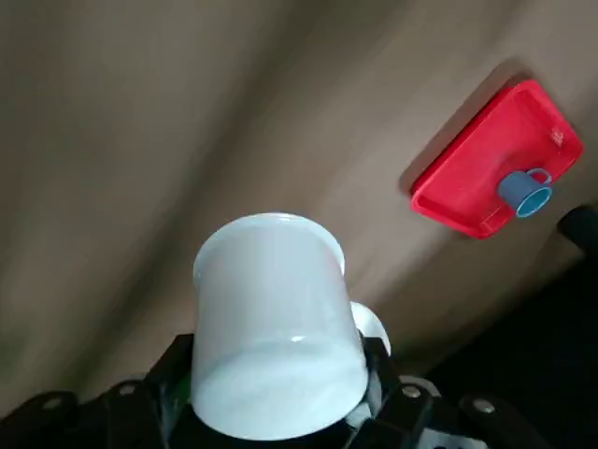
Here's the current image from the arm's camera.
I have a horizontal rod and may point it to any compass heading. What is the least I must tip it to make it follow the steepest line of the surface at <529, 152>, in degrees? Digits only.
1
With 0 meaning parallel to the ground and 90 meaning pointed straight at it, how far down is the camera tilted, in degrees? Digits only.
42
